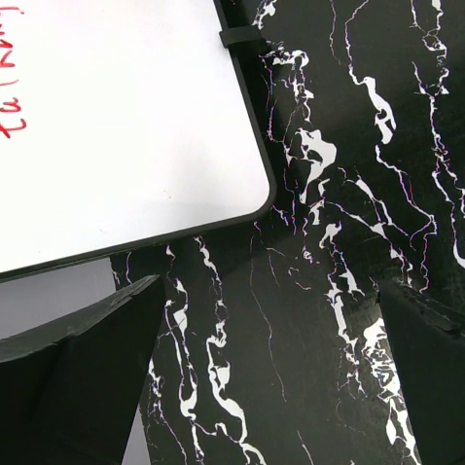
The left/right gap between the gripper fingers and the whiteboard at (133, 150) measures ninety-eight millimetres left.
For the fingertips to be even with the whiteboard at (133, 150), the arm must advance one hundred thirty-two millimetres.
